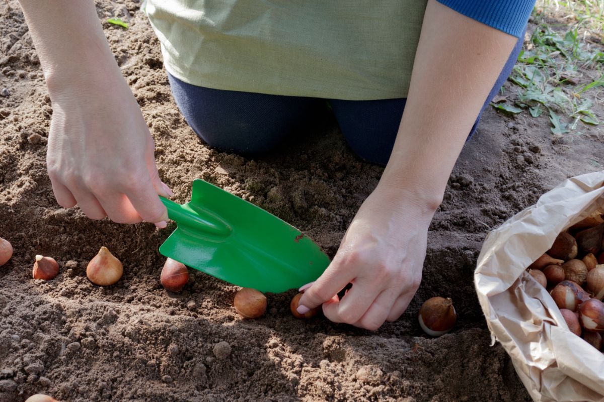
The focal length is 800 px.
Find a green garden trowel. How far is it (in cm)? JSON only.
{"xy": [240, 241], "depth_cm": 78.6}
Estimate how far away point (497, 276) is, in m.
0.655
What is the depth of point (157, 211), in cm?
68.5
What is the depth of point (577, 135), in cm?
98.9
